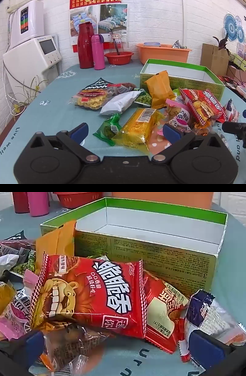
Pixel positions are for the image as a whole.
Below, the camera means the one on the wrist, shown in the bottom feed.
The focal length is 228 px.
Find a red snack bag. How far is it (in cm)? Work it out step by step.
Pixel: (98, 296)
Edges: (33, 292), (146, 300)
Span in pixels = sqrt((146 - 33)^2 + (300 - 292)^2) = 113 px
Physical span ≈ 10.7 cm
Depth = focal length * physical span / span in pixels = 228 * 10.7 / 113 = 21.6 cm
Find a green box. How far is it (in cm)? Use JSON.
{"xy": [159, 257], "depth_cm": 27.6}
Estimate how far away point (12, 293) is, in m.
0.26
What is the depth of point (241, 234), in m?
0.49
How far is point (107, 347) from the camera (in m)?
0.22
